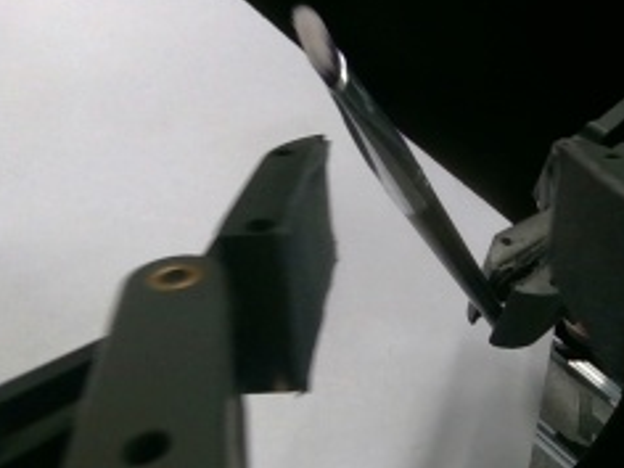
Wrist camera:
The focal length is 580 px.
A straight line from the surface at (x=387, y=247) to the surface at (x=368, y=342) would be 94 millimeters long.
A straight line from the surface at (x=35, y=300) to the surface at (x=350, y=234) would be 193 millimeters long.
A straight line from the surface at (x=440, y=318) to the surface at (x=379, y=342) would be 63 millimeters long.
